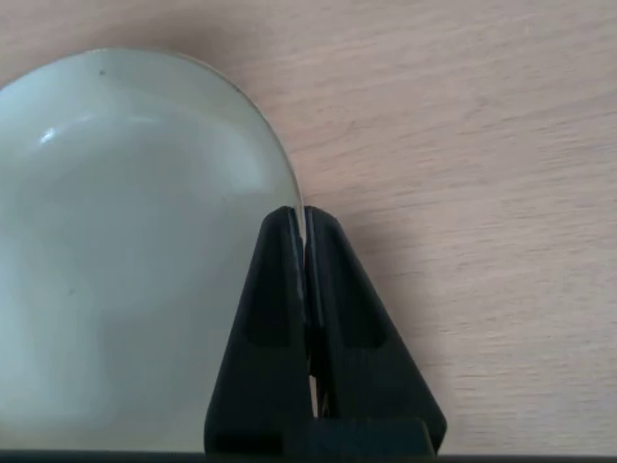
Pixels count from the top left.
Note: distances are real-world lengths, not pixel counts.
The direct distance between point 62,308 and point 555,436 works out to 167 millimetres.
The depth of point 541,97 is 150 millimetres.
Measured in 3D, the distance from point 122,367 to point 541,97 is 176 millimetres.
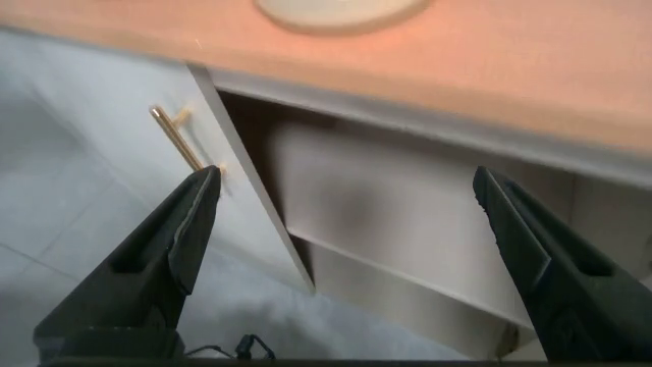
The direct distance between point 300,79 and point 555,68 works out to 124 millimetres.
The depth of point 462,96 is 152 millimetres.
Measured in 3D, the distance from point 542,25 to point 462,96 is 67 millimetres.
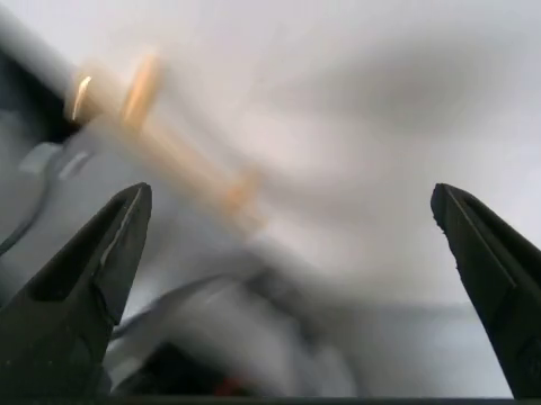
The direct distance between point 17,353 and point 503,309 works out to 101 millimetres.
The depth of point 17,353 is 62 millimetres.
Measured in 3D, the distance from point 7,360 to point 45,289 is 18 millimetres.
